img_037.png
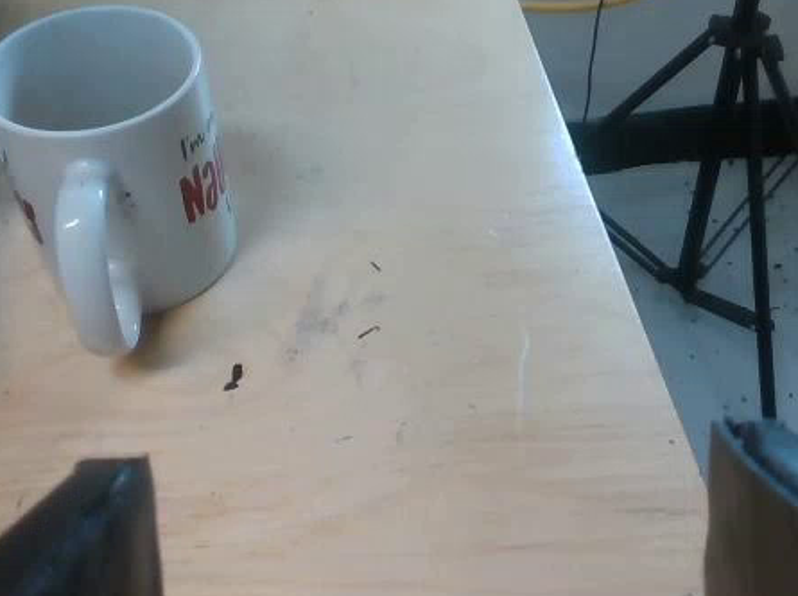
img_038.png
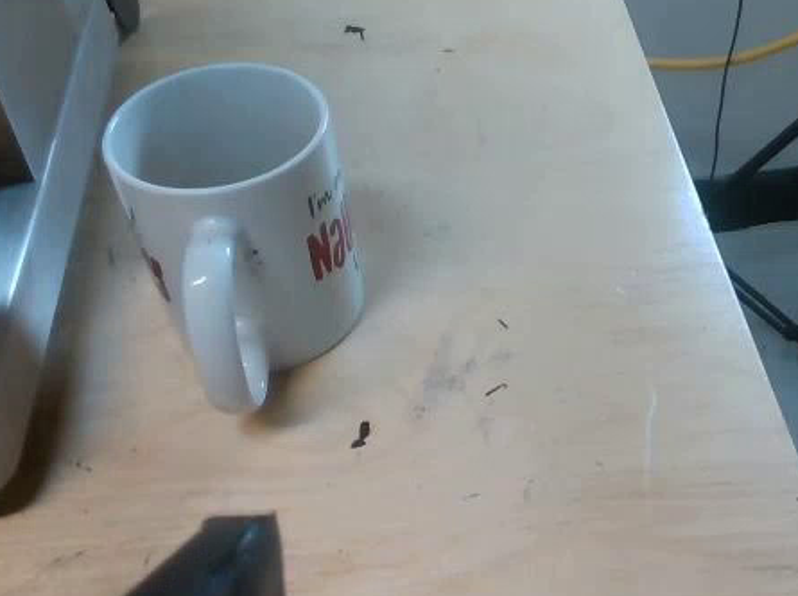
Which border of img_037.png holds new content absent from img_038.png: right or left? right
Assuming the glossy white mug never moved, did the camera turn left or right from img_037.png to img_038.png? left
